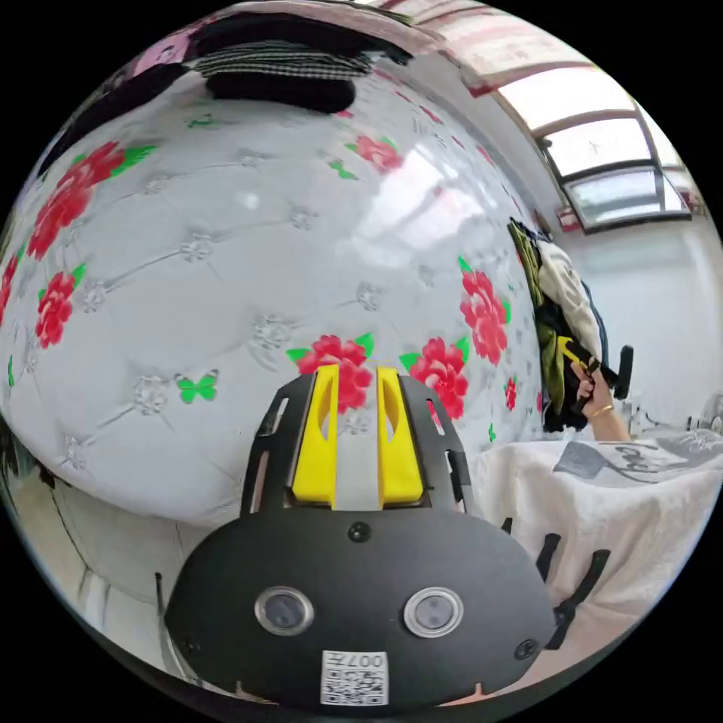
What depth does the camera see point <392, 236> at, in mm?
~313 mm
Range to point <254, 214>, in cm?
~20.1 cm
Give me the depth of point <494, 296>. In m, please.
~0.486 m
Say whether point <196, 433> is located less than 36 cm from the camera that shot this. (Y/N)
Y
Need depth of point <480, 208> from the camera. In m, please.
~0.551 m
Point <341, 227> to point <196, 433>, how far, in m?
~0.310 m
